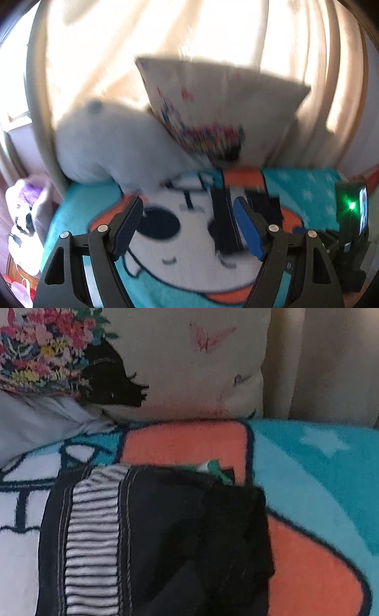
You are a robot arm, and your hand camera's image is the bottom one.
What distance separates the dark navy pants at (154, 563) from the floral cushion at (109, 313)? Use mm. 180 mm.
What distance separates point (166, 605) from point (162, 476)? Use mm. 94 mm.
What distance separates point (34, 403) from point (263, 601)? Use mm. 299 mm.
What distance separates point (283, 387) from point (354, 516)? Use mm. 169 mm.
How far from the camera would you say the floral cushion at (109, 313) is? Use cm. 21 cm.
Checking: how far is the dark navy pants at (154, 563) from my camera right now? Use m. 0.17 m.
